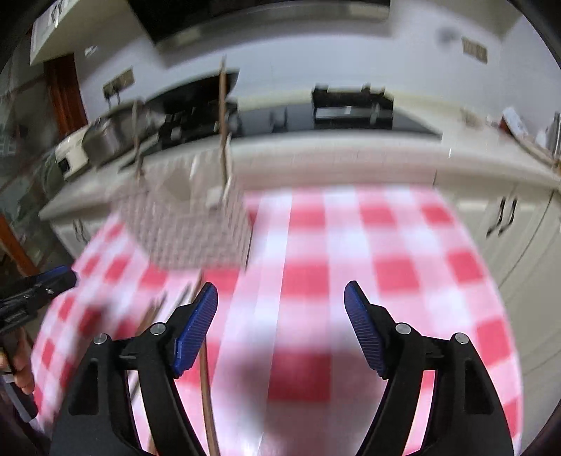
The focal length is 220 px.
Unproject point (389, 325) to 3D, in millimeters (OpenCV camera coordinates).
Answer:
(44, 39, 75)

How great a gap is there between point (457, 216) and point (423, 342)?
0.35 m

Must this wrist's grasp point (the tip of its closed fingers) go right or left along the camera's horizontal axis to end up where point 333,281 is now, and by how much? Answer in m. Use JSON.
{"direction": "right", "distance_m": 0.059}

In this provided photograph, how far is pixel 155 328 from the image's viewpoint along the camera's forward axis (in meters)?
0.07

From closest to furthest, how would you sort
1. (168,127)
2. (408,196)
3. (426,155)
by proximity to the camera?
(426,155) < (408,196) < (168,127)

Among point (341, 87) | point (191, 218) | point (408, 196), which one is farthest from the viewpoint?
point (341, 87)

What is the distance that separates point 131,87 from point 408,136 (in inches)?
47.41

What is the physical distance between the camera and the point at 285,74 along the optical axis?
0.70 m

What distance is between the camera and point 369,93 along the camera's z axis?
44.4 cm

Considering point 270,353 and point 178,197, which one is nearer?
point 270,353

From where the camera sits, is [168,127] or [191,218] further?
[168,127]

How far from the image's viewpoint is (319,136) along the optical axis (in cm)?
35.2

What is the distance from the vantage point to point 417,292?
8.20 inches

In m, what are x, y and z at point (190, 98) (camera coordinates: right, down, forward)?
(-0.239, -0.351, 0.456)

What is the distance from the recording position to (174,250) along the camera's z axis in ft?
0.82

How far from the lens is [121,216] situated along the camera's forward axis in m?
0.21

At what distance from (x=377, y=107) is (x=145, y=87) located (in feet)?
3.35

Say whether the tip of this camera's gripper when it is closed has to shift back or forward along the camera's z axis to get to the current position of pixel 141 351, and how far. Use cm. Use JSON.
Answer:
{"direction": "back", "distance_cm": 7.2}

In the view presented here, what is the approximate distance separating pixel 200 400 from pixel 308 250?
0.736 feet

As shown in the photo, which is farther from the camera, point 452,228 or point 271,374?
point 452,228

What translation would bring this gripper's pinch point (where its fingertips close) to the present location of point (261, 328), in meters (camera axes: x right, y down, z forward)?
(-0.022, 0.064, 0.082)

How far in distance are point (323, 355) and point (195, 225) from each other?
186mm

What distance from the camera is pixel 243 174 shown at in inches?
14.29

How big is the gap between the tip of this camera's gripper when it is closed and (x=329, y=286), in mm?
125

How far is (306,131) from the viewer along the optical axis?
0.38 m

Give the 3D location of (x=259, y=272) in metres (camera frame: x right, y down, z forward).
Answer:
(-0.028, 0.051, 0.270)

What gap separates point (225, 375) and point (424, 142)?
1.507 ft
